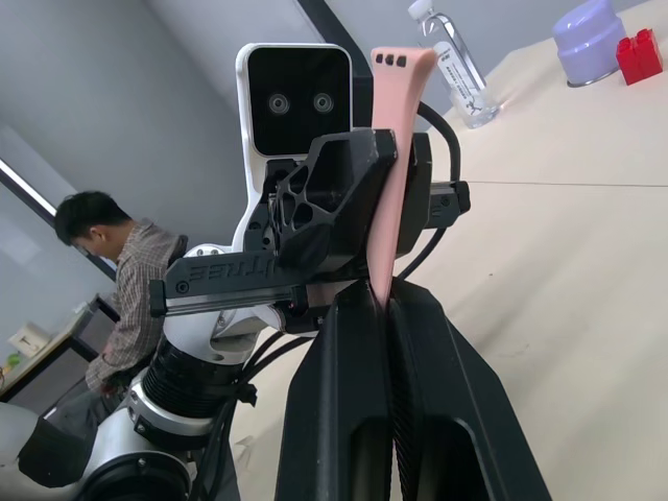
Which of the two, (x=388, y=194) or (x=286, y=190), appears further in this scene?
(x=286, y=190)

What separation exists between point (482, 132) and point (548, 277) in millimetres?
356

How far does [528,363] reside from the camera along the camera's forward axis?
0.253 meters

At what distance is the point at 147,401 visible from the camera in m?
0.263

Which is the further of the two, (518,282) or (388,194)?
(518,282)

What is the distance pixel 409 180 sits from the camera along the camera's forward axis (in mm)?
85

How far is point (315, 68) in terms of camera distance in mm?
172

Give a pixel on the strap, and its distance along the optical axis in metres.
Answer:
(401,157), 0.079 metres

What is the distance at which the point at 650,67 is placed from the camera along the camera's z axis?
408 millimetres

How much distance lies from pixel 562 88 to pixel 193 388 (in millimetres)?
558

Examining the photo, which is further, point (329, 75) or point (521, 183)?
point (521, 183)

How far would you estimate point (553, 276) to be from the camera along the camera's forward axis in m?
0.294

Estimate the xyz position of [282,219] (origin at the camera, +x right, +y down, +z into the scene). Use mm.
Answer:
(-15, -10, 119)

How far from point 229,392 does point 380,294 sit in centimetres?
22.0

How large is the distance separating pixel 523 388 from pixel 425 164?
0.208 m

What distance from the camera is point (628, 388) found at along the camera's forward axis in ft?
0.676

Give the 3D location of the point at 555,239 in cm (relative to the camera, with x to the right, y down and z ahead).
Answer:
(17.4, -1.1, 32.1)

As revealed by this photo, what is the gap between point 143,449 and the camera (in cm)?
26.2
